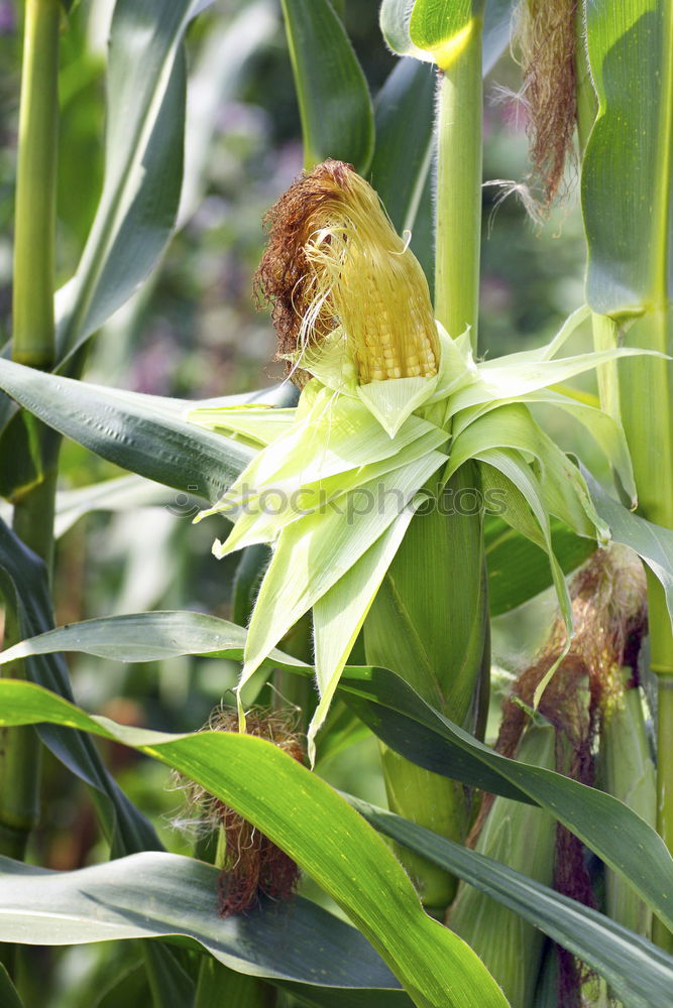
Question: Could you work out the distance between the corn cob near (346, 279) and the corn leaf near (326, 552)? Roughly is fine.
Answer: Around 12cm

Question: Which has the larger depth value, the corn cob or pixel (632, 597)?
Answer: Pixel (632, 597)

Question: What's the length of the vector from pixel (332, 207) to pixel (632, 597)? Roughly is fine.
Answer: Around 26cm

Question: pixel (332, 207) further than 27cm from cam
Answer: Yes

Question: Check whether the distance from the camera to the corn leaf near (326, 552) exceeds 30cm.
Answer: Yes

